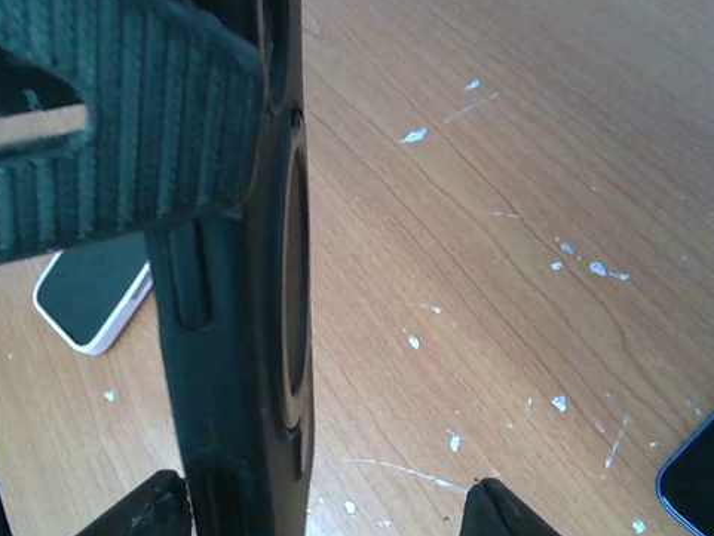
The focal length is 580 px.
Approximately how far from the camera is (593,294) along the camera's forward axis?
0.250 meters

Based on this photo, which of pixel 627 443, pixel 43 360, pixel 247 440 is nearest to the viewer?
pixel 247 440

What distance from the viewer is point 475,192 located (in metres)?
0.285

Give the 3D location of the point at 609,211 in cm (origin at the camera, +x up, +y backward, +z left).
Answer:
(2.4, -26.0, -10.9)

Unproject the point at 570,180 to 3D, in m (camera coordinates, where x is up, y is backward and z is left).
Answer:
(0.039, -0.270, -0.096)

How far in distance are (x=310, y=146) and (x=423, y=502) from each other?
7.72 inches

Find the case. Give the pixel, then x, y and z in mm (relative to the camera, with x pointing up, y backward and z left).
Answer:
[236, 391], at (-15, -71, 15)

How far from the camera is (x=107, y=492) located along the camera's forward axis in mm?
304

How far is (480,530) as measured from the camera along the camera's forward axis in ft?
0.258

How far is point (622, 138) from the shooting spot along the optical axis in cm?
26.8

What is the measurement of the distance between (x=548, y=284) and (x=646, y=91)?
0.324 ft

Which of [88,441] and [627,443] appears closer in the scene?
[627,443]

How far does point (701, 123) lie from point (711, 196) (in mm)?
34

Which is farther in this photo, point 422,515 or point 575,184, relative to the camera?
point 575,184

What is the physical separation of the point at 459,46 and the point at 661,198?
0.130 m

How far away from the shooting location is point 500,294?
0.264 m

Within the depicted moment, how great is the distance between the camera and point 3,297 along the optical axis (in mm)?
385

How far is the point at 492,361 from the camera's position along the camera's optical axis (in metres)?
0.256
